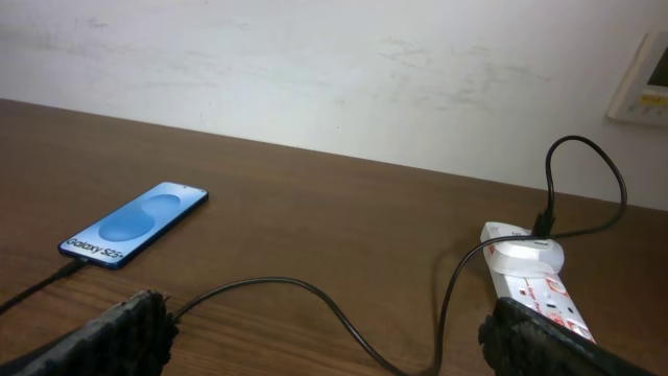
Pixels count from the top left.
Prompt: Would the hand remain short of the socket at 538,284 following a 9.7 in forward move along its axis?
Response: no

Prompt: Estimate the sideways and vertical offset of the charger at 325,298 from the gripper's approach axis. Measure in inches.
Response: Go 0.3 in to the left and 6.3 in down.

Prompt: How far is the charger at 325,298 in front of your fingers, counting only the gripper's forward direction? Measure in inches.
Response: That'd be 7.0 in.

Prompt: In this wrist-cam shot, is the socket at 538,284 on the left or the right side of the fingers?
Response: I'd say right.

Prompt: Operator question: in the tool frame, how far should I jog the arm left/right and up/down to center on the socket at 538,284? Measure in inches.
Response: In the gripper frame, pointing the fingers straight at the socket at 538,284 calls for a shift of 8.1 in to the right and 6.1 in down.

